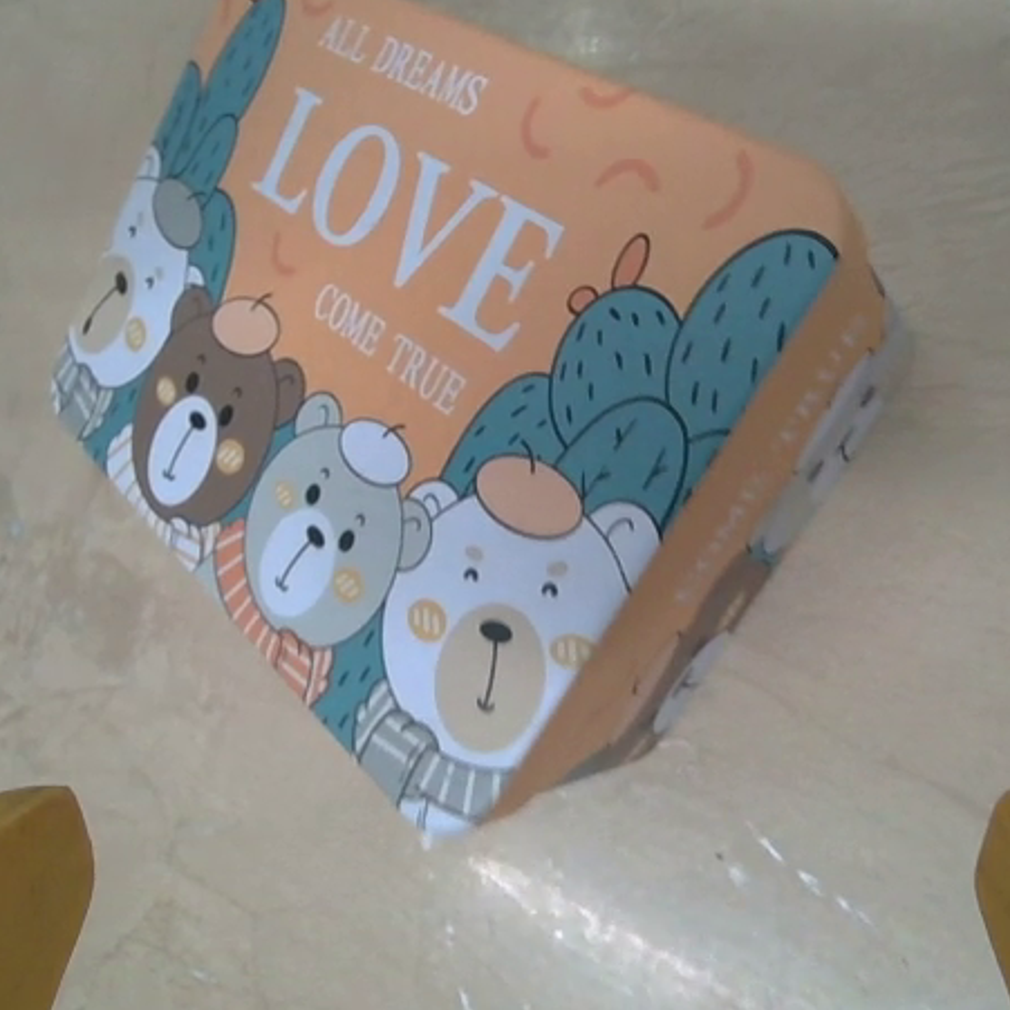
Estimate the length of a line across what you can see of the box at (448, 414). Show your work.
Actual span ≈ 18.1 cm
Edge pixels: (107, 250), (771, 570)
Span in the image = √((771 - 107)² + (570 - 250)²) = 737 px
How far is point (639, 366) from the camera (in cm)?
13.9
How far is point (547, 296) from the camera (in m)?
0.15
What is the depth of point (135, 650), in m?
0.32
